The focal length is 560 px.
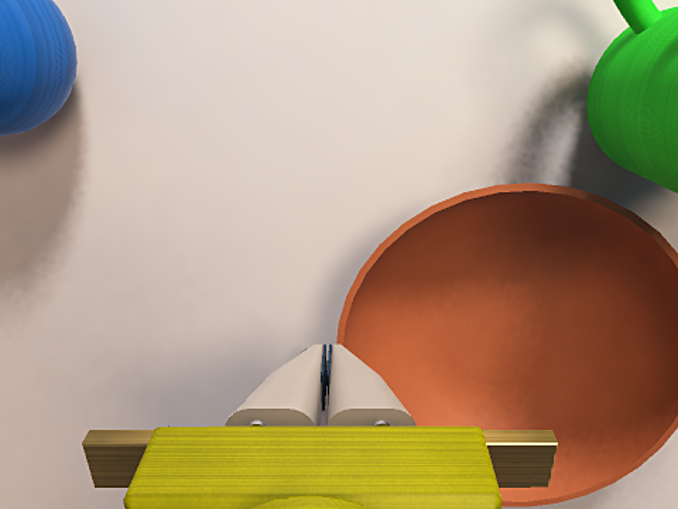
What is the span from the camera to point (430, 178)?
24.9cm

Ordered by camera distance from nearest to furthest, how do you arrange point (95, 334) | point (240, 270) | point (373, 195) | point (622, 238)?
1. point (622, 238)
2. point (373, 195)
3. point (240, 270)
4. point (95, 334)

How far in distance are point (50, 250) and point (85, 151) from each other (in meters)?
0.056

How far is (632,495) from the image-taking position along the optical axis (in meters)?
0.286

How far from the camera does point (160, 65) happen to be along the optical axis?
0.817 ft

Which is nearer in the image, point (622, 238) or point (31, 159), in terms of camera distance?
point (622, 238)

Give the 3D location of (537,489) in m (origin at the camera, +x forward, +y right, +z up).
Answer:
(0.256, 0.091, -0.108)

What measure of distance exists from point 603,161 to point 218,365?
20.9 cm

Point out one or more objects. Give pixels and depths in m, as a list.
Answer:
- bowl (536, 327): 0.260 m

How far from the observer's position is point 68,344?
30.1cm

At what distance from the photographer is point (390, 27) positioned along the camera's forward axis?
0.760 ft

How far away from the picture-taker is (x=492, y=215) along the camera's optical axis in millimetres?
236

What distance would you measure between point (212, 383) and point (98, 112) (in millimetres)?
145

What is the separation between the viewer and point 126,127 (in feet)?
0.853

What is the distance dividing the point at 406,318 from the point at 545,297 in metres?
0.065

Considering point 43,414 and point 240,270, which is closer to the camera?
point 240,270

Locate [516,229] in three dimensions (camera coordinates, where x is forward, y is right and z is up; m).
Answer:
(0.243, 0.077, 0.011)

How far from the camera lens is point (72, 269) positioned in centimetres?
28.7
